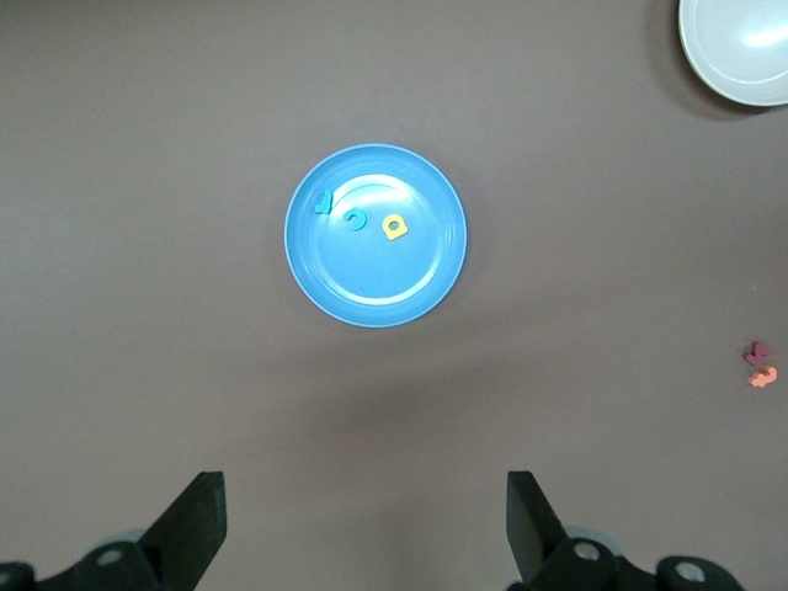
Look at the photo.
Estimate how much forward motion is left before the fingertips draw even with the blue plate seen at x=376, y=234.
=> About 38 cm.
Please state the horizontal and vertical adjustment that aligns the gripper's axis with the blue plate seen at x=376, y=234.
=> Left by 1 cm, up by 10 cm.
